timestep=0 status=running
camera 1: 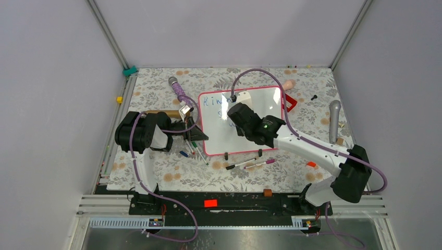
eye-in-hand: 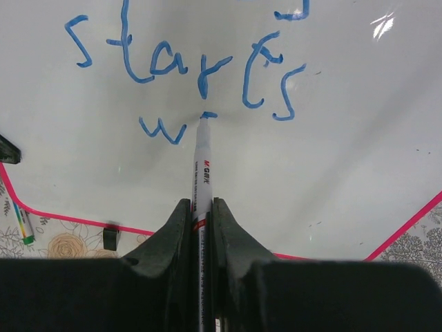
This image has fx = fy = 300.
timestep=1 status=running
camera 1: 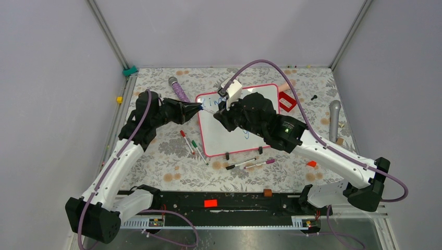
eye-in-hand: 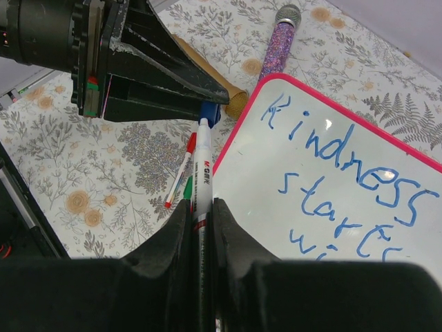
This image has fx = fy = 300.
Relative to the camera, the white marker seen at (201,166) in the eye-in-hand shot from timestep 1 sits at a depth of 15.5 cm.
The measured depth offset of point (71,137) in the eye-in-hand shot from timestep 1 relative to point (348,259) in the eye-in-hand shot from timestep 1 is 20.4 cm.
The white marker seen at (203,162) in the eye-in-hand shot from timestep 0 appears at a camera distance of 15.0 cm.
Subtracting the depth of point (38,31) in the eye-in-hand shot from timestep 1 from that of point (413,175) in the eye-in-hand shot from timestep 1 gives 10.4 cm.
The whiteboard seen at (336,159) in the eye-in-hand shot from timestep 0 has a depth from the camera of 21.4 cm.
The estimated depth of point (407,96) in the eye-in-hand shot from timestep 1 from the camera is 56.4 cm.
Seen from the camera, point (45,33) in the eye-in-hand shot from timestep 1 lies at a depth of 17.5 cm.
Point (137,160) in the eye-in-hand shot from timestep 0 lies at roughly 22.4 cm from the camera.
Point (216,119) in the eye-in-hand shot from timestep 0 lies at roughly 19.5 cm from the camera.
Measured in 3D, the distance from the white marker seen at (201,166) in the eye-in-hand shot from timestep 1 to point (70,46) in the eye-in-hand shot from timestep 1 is 11.6 cm.
